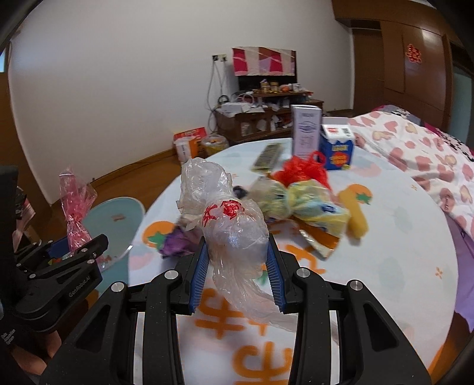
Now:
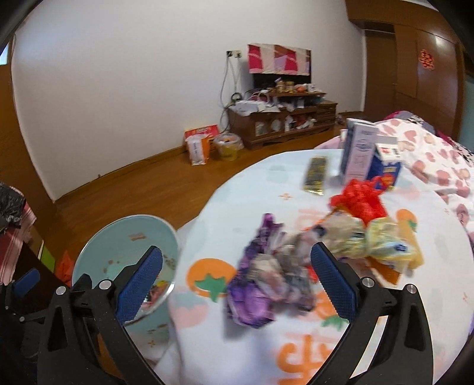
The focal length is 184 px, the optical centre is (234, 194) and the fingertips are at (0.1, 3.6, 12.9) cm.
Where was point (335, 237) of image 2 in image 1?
[258, 199]
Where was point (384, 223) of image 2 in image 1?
[309, 186]
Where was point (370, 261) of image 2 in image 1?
[297, 223]
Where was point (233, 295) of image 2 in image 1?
[167, 240]
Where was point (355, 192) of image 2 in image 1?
[292, 166]
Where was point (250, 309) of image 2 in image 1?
[172, 246]
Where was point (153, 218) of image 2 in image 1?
[130, 199]
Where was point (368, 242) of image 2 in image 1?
[288, 201]
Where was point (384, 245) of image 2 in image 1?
[307, 205]
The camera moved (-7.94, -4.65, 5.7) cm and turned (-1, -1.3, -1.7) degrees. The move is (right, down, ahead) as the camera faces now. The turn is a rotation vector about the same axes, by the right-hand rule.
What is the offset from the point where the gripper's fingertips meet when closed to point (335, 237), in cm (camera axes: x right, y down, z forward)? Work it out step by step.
Match in image 1: (258, 199)
Lens distortion: too large to triangulate
Estimated depth ~ 18.3 cm
Right of the camera ~ 11.6 cm
Down from the camera ~ 5.0 cm
From the fingertips = (right, down, depth) - fingertips = (11.6, 5.0, 18.3) - (0.1, 3.6, 12.9) = (11.5, 1.4, 5.4) cm
Would closing now pinch that exact spot? no
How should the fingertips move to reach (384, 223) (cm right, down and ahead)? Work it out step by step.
Match in image 1: (309, 186)
Lens distortion: too large to triangulate
Estimated depth ~ 16.0 cm
Right of the camera ~ 17.8 cm
Down from the camera ~ 3.4 cm
From the fingertips = (right, down, depth) - fingertips = (17.8, 3.4, 16.0) - (0.1, 3.6, 12.9) = (17.7, -0.2, 3.1) cm
Would closing now pinch that exact spot? no
